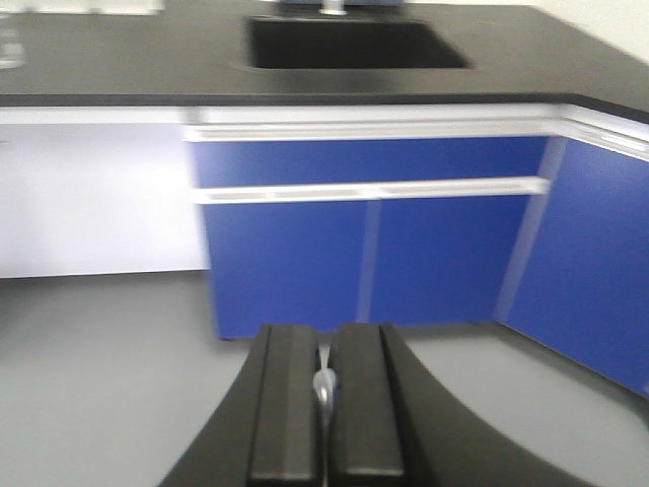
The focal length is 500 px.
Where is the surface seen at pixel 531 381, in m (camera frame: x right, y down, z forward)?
(0.549, 0.410, 1.329)

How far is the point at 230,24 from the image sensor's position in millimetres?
1289

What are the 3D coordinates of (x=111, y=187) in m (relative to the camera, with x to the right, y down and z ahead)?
(-0.577, -0.108, 1.366)

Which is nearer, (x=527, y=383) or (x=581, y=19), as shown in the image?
(x=527, y=383)

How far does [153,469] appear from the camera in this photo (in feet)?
3.561

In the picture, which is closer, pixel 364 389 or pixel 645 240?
pixel 364 389

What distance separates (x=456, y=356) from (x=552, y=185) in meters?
0.543

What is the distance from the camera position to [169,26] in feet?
4.102

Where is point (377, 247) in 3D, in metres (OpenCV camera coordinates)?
(0.128, 0.048, 1.181)

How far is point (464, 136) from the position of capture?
104.5 centimetres

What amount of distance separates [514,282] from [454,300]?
156mm

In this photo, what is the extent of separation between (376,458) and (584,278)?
125.1 cm

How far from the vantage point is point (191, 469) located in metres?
0.071

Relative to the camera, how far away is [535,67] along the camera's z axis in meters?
1.129

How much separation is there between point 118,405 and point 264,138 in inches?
29.27

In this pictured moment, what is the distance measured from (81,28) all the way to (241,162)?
0.558 meters

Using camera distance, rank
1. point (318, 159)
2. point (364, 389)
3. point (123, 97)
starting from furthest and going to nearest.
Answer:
point (318, 159) > point (123, 97) > point (364, 389)

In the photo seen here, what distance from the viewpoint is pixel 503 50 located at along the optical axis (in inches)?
48.10

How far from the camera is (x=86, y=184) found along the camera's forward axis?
4.430 ft

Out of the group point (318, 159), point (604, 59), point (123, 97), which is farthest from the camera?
point (604, 59)

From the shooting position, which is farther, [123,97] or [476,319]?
[476,319]

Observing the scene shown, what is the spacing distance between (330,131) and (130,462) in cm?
83.3

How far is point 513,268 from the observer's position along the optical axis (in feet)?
4.143
